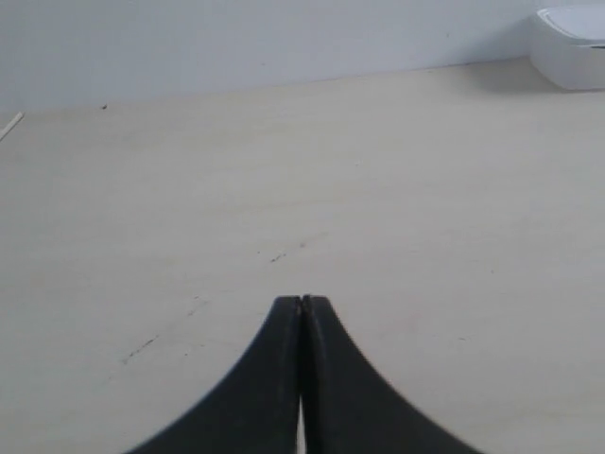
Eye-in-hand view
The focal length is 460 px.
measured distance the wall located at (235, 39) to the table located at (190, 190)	10.1 in
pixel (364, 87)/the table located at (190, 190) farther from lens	pixel (364, 87)
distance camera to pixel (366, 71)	26.2 in
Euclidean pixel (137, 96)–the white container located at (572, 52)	22.1 in
